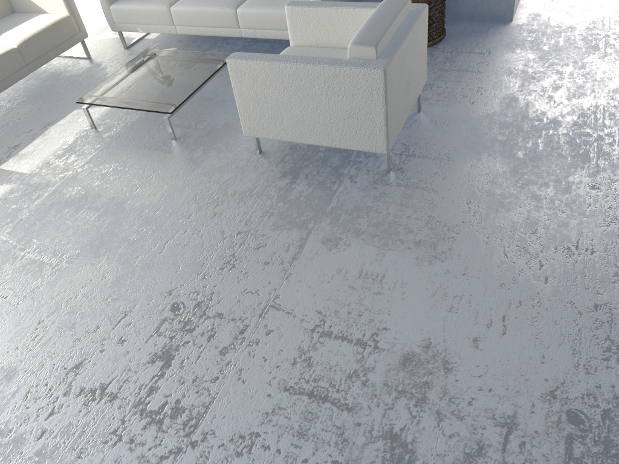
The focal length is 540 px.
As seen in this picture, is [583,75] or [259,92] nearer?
[259,92]

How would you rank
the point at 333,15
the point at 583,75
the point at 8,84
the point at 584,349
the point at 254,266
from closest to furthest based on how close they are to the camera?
the point at 584,349, the point at 254,266, the point at 333,15, the point at 583,75, the point at 8,84

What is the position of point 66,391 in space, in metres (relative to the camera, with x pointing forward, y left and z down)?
(1.99, 0.90, 0.59)

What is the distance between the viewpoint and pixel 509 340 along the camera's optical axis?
1.91 metres

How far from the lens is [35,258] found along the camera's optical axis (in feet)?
8.46

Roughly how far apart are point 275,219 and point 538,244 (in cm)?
117

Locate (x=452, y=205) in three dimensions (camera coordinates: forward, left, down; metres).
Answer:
(2.48, -0.66, -0.12)

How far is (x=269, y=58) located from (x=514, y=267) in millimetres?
1432

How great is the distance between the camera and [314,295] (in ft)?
7.15

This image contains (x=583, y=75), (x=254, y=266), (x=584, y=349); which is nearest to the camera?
(x=584, y=349)

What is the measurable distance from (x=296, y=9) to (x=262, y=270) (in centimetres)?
156

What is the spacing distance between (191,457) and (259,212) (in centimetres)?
121

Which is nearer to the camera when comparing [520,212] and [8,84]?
[520,212]

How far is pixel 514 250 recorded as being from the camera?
2222 millimetres

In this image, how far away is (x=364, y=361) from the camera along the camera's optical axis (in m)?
1.92

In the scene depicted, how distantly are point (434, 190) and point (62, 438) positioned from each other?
1863 millimetres

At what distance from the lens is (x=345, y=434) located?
5.68ft

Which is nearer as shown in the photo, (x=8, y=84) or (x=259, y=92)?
(x=259, y=92)

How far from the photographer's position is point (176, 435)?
180 centimetres

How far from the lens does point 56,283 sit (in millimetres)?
2428

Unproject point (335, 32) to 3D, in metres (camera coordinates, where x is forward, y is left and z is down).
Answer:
(2.98, -0.14, -1.11)

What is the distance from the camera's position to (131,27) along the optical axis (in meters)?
4.21

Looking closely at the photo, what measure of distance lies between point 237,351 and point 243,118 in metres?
1.28
